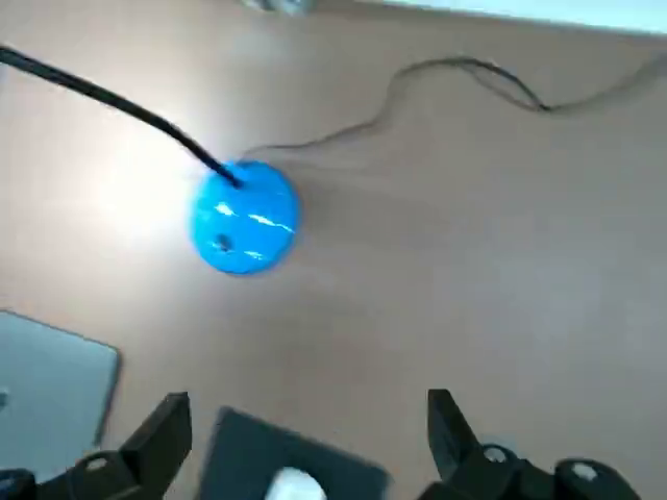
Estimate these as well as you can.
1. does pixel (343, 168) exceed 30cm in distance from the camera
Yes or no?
Yes.
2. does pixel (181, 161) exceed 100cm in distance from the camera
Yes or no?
No.
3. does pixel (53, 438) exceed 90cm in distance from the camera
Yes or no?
No.
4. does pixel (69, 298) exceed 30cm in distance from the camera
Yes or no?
Yes.
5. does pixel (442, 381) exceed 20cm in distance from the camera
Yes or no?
Yes.
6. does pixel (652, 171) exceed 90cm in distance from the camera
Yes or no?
No.
